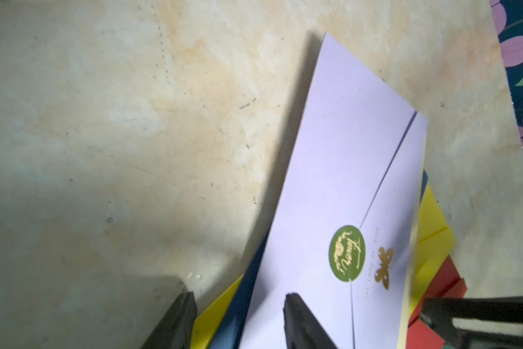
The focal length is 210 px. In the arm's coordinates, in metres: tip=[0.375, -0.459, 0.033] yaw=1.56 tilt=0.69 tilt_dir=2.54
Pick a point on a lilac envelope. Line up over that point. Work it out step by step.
Lilac envelope: pixel (335, 177)
Going straight down, the gripper lands at: (233, 293)
Error right in the image ≈ 0.066 m
Error up in the image ≈ 0.057 m
Image right, in the arm's axes = (cos(yaw), sin(yaw)) = (cos(1.56), sin(1.56)) = (0.011, 1.000)
Image up, in the arm's axes = (-sin(yaw), cos(yaw)) = (-1.000, 0.011)
Move = error right × image right + error up × image up = 0.066 × (0.011, 1.000) + 0.057 × (-1.000, 0.011) = (-0.056, 0.067) m
New position = tip + move = (0.375, -0.459) + (-0.056, 0.067) = (0.319, -0.392) m
Distance to move = √((-0.056)² + 0.067²) = 0.087 m
Already lined up (within 0.02 m)? 0.087 ≥ 0.02, so no
